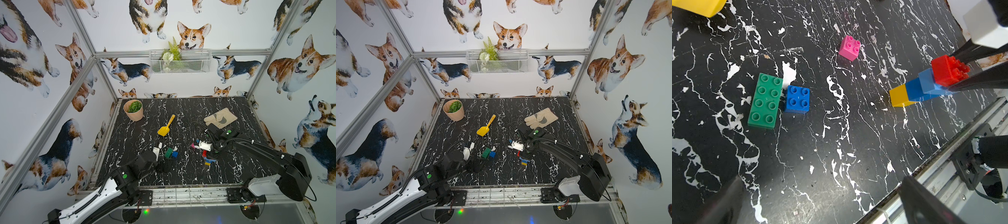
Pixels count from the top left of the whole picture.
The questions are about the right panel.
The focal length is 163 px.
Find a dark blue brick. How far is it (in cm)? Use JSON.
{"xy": [797, 99], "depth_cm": 22.2}
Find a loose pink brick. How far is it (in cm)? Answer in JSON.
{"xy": [850, 48], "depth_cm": 28.8}
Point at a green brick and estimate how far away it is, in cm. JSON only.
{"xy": [765, 101], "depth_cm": 20.4}
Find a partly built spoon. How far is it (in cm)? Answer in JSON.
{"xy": [916, 91], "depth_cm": 26.2}
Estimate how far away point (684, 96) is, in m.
0.188
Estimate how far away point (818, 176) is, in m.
0.223
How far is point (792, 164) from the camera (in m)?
0.214
